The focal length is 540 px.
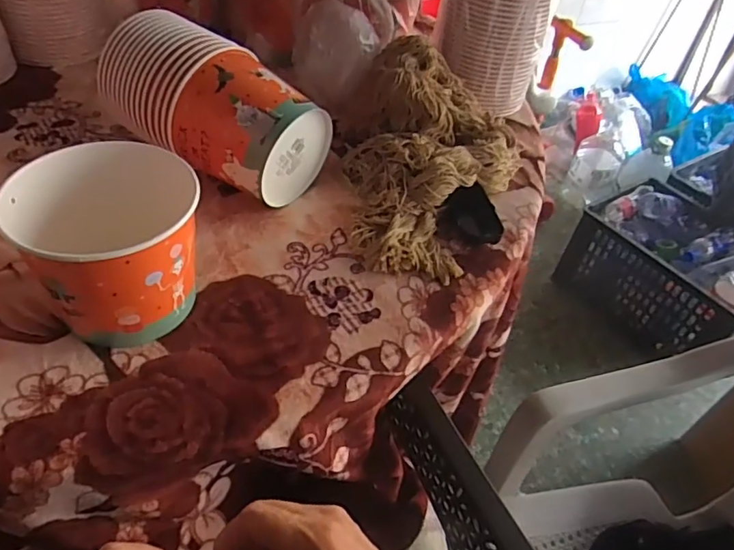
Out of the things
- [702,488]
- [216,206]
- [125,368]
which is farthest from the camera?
[702,488]

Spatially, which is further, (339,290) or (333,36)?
(333,36)

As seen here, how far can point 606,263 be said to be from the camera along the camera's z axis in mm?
1569

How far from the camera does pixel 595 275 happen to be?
1617 mm

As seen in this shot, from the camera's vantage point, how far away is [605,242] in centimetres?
154.5

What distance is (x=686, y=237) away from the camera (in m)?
1.534

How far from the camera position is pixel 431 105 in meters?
0.726

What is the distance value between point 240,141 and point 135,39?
20.7cm

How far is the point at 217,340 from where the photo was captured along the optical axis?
1.737ft

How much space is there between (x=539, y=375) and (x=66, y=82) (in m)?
1.275

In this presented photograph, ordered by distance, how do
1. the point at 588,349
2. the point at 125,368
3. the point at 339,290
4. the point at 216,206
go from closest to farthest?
the point at 125,368 < the point at 339,290 < the point at 216,206 < the point at 588,349

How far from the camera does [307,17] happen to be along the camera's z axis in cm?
84.9

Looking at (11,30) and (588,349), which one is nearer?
(11,30)

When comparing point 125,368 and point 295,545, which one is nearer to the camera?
point 295,545

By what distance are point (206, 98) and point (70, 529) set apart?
0.451 metres

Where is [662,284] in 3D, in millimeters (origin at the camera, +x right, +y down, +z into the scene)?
(780, 25, 1454)

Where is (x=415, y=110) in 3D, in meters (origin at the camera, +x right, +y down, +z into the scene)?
(0.066, -0.224, 0.736)

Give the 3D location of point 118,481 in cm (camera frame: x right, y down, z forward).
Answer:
(-20.5, 17.0, 44.3)

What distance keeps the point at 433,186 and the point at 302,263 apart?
0.191 m

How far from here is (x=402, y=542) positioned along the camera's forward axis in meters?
0.585

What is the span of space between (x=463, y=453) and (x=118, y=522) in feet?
1.127

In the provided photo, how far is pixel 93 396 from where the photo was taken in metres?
0.473

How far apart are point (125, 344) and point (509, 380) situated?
119.2 cm
